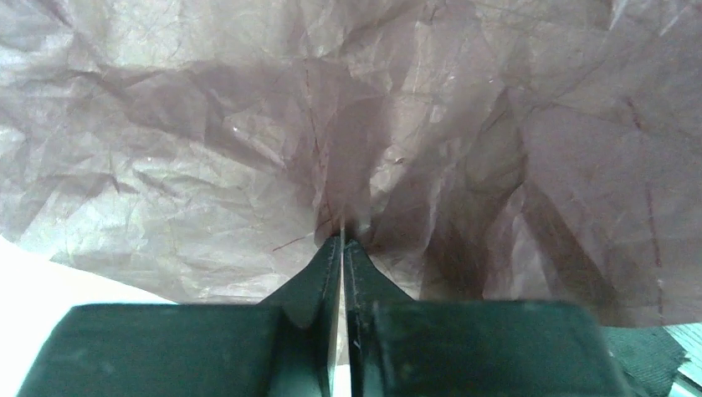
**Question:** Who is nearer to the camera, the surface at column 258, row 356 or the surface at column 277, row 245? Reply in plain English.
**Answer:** The surface at column 258, row 356, I think.

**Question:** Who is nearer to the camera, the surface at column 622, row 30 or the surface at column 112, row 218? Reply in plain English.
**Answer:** The surface at column 622, row 30, I think.

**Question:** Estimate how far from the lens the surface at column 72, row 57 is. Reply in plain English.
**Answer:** Roughly 0.120 m from the viewpoint.

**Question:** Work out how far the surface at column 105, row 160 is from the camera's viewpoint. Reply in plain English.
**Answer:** 0.139 m or so.

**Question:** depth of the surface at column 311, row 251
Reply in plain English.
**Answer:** 0.152 m, roughly.

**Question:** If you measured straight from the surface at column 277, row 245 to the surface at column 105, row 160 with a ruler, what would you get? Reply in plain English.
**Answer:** Somewhere around 0.075 m.

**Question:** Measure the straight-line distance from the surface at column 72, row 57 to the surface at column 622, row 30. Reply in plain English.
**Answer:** It comes to 0.172 m.

